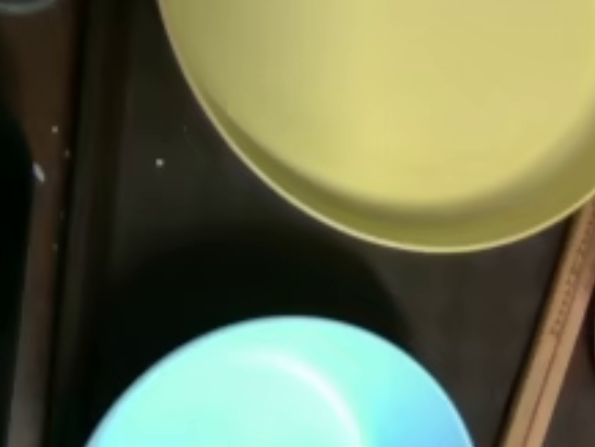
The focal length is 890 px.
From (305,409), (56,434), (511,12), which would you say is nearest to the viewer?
(56,434)

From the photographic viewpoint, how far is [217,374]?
0.270m

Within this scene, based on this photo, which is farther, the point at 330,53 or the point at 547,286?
the point at 547,286

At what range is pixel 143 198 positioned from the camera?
0.266 meters

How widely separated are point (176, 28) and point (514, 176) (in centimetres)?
12.5

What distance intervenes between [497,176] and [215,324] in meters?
0.110

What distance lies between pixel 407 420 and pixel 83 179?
11.9 centimetres

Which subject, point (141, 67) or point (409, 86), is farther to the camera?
point (409, 86)

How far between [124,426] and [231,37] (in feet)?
0.401

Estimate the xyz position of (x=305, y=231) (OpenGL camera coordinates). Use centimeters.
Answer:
(0.2, -0.3, -28.6)

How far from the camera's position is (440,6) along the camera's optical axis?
0.989ft

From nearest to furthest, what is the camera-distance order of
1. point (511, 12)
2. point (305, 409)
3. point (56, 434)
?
1. point (56, 434)
2. point (305, 409)
3. point (511, 12)

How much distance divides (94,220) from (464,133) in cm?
12.8

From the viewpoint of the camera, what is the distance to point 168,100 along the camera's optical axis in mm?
269

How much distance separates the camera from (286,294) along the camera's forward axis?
0.283 meters

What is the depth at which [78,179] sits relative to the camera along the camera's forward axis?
10.18 inches

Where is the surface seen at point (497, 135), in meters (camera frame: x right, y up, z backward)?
(0.067, 0.030, -0.310)

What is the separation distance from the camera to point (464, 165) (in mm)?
305

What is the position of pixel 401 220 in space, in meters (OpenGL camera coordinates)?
(0.033, 0.001, -0.292)

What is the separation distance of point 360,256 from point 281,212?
3.1cm

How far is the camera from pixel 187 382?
0.267m

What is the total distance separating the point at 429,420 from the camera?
0.848 ft
